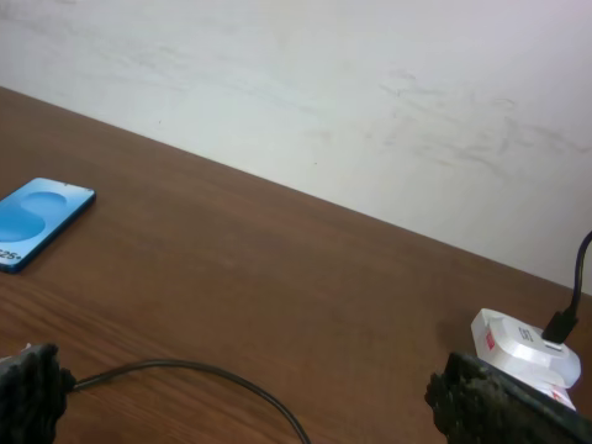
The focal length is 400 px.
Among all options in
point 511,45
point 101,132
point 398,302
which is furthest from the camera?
point 101,132

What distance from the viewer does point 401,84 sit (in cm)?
56.0

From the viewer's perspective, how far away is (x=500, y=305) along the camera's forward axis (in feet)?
1.70

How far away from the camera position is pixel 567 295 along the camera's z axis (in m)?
0.60

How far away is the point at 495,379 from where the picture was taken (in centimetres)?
8.0

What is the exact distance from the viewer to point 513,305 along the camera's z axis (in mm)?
527

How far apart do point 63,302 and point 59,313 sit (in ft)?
0.04

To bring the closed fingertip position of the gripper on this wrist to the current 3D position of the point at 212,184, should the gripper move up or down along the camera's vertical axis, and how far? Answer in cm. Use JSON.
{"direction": "up", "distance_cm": 9.0}

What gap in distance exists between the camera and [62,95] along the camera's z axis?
2.193ft

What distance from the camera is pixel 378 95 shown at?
22.50 inches

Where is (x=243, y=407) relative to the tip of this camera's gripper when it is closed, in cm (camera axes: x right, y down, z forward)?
(-2.7, 9.7, 18.7)

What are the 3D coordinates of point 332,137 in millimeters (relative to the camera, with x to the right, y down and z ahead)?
(53, -126, 607)

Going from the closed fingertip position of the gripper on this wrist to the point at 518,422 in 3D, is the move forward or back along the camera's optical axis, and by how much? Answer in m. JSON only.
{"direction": "back", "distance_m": 0.023}

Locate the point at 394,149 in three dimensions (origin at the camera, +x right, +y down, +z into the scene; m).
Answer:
(0.140, -0.105, 0.598)

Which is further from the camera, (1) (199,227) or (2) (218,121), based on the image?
(2) (218,121)

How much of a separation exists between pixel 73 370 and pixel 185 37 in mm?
504

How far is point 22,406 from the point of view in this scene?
74 millimetres

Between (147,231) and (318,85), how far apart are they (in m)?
0.32

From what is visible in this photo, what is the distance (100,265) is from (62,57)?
479 millimetres

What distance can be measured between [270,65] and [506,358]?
46.4 cm

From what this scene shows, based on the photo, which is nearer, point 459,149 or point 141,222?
point 141,222

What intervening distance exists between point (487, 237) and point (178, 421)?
1.719 feet

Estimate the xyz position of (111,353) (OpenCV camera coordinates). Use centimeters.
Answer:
(-13.7, 9.8, 28.3)

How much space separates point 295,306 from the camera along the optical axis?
0.40 m

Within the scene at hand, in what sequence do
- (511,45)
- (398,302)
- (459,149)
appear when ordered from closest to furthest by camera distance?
(398,302), (511,45), (459,149)

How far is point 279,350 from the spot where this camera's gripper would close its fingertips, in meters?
0.26

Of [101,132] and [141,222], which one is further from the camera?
[101,132]
